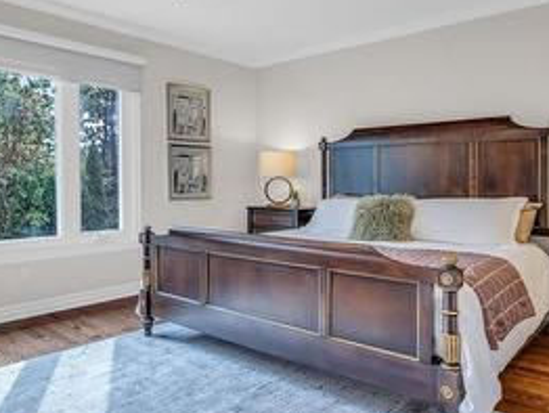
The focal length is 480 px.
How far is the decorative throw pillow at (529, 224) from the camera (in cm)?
374.3
